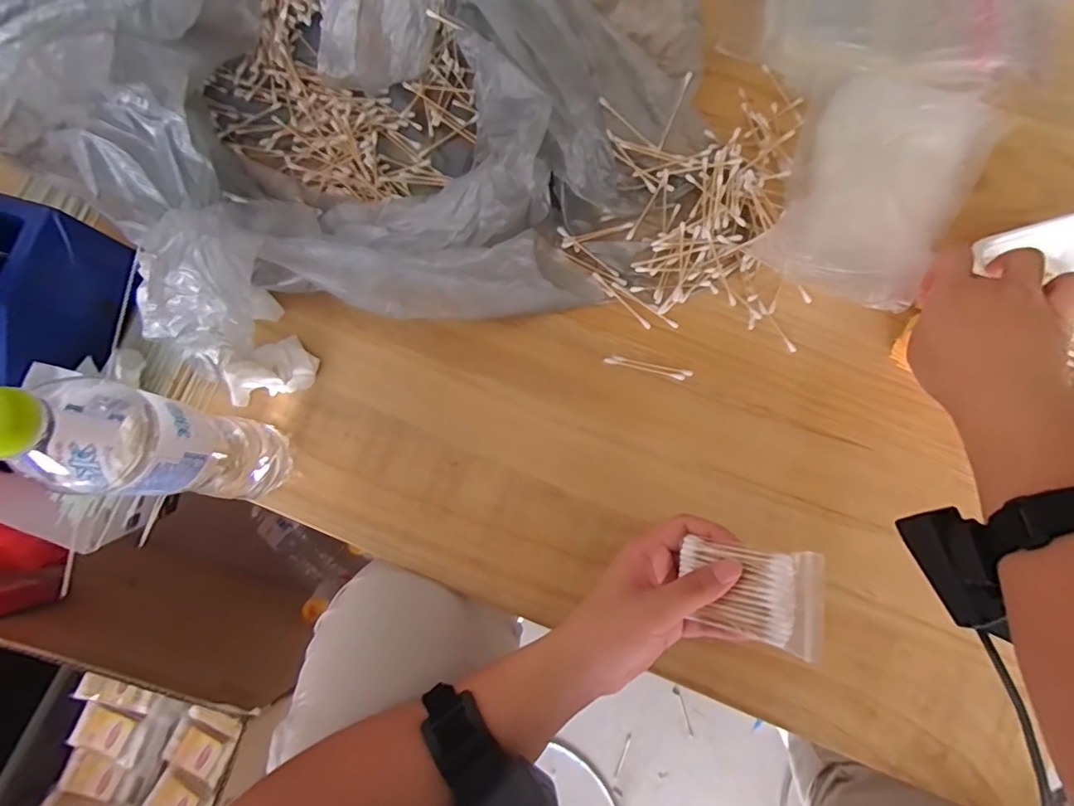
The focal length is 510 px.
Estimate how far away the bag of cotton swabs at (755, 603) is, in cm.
33.4
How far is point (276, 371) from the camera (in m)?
0.44
